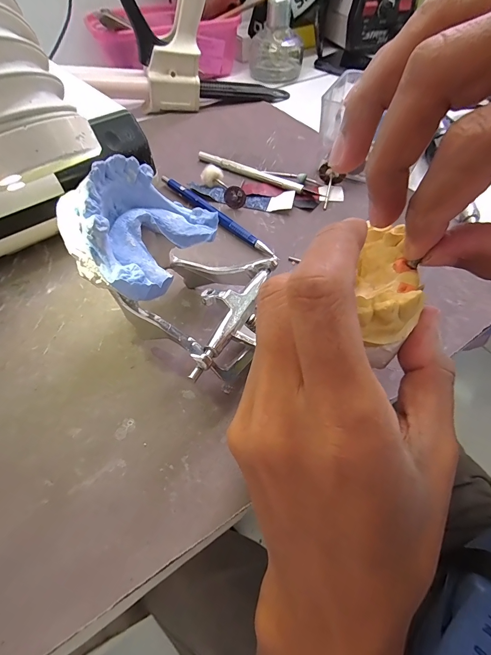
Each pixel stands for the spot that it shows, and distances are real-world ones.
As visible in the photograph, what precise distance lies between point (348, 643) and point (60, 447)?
0.484 feet

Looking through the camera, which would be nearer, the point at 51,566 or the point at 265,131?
the point at 51,566

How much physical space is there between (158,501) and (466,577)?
34.1 cm

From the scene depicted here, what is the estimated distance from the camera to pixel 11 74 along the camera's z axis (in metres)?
0.125

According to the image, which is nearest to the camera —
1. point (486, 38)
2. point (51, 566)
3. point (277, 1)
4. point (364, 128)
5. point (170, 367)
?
point (486, 38)

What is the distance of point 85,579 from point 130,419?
0.068 meters

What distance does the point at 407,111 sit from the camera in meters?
0.097

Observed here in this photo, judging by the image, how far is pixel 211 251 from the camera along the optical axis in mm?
247

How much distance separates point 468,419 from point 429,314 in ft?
4.026

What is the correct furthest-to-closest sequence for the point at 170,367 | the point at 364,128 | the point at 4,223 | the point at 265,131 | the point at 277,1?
the point at 277,1 > the point at 265,131 > the point at 4,223 > the point at 170,367 > the point at 364,128

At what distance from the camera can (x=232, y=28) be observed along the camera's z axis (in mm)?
426

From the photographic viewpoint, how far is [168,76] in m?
0.357

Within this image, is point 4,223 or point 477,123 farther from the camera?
point 4,223

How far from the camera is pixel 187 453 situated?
6.35 inches

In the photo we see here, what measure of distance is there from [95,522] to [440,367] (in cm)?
16.2

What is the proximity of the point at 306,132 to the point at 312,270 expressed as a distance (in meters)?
0.351

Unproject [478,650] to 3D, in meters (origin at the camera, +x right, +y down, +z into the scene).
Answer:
(0.177, 0.245, 0.243)

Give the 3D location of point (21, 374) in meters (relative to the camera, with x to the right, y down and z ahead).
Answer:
(-0.130, 0.027, 0.186)

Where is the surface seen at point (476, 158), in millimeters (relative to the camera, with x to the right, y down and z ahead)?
(64, -46, 88)

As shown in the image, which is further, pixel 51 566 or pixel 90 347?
pixel 90 347

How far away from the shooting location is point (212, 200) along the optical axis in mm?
283

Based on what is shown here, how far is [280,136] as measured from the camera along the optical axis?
358 millimetres

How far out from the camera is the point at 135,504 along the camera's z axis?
0.491 feet
